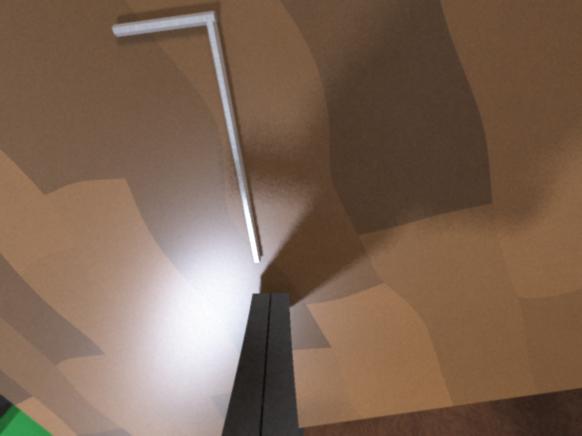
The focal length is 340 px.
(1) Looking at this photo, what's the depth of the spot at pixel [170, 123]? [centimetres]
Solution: 11.0 cm
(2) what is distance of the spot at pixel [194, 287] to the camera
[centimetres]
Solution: 14.4 cm
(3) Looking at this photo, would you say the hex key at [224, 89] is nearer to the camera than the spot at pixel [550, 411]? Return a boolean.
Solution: true
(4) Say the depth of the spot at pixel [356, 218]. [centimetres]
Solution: 11.8 cm
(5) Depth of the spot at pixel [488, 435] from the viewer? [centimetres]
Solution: 45.1 cm
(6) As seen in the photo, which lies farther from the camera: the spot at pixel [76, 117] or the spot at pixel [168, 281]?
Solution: the spot at pixel [168, 281]
